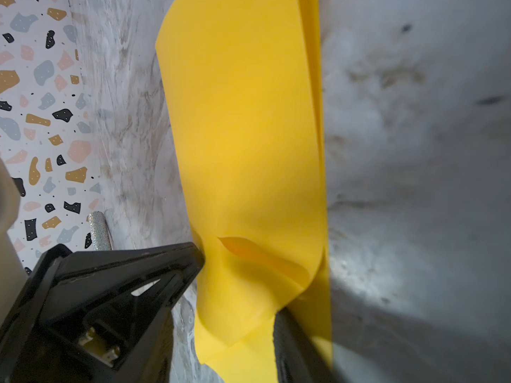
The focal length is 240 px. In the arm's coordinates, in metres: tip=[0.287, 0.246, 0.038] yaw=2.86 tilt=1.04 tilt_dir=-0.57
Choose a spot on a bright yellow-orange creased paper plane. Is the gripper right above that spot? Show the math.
Bright yellow-orange creased paper plane: at (238, 43)
Spot straight below the gripper: (254, 303)
Gap right in the image: about -0.008 m
Gap up in the image: about 0.099 m
Image right, in the arm's axes = (cos(yaw), sin(yaw)) = (cos(2.86), sin(2.86)) = (-0.961, 0.278)
Image up, in the arm's axes = (-sin(yaw), cos(yaw)) = (-0.278, -0.961)
Move = gap right * image right + gap up * image up = -0.008 * (-0.961, 0.278) + 0.099 * (-0.278, -0.961) = (-0.020, -0.097) m
Target = tip + move = (0.287, 0.246) + (-0.020, -0.097) = (0.267, 0.149) m
Length of the move = sqrt((-0.020)^2 + (-0.097)^2) = 0.099 m
Lined up (within 0.02 m)? 0.099 >= 0.02, so no
